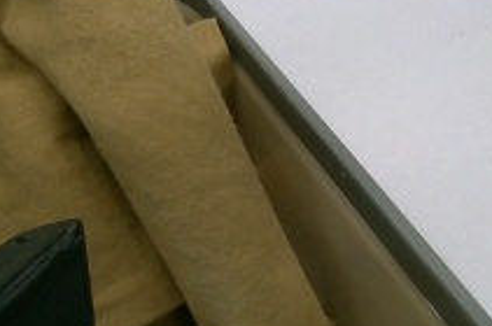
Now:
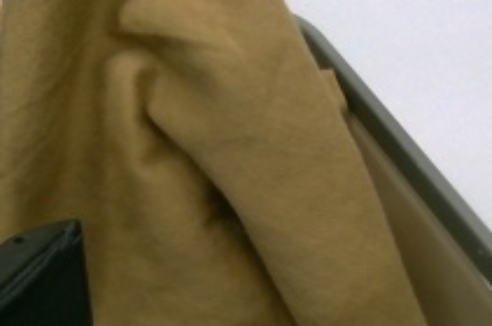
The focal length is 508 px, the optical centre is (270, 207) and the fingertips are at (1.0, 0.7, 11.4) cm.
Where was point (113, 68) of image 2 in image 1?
out of view
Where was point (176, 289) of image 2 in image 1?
[28, 206]
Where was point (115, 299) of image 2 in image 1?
out of view
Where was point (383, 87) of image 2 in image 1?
[293, 63]
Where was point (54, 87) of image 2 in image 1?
out of view
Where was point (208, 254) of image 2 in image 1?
[61, 169]
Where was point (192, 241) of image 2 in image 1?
[43, 154]
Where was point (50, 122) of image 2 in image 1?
out of view
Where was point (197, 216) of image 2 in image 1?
[48, 131]
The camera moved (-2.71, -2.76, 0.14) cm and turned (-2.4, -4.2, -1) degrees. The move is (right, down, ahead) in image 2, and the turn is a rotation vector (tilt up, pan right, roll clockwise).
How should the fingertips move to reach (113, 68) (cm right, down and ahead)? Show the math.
Same point in image 1: out of view, so can't triangulate
Depth ≈ 12.7 cm
Right of the camera = (x − centre x) × depth / focal length = (113 − 270) × 12.7 / 508 = -3.9 cm
Down from the camera = (y − centre y) × depth / focal length = (68 − 207) × 12.7 / 508 = -3.5 cm
From the fingertips = (right, down, depth) − fingertips = (-3.9, -3.5, 12.7) − (1.0, 0.7, 11.4) = (-4.9, -4.2, 1.3) cm
Is that point where the fingertips would close? no
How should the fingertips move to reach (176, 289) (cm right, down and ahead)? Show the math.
Same point in image 1: (28, 206)
Lens distortion: small
Corrected for the turn = (28, 206) rotated by (2.4, 4.2, 1) degrees = (72, 181)
Shift in y = 181 − 289 = -108 px
Pixels from centre = 181 − 207 = -26 px
Depth = (focal length × move down − pixels from centre × move ahead) / shift = (508 × (-2.76) − (-26) × 0.14) / (-108) = (-1402.08 − (-3.64)) / (-108) = -1398.44 / (-108) = 12.9 cm
Right of the camera = (x − centre x) × depth / focal length = (176 − 270) × 12.9 / 508 = -2.4 cm
Down from the camera = (y − centre y) × depth / focal length = (289 − 207) × 12.9 / 508 = 2.1 cm
From the fingertips = (right, down, depth) − fingertips = (-2.4, 2.1, 12.9) − (1.0, 0.7, 11.4) = (-3.4, 1.4, 1.5) cm
Is that point where the fingertips would close? no
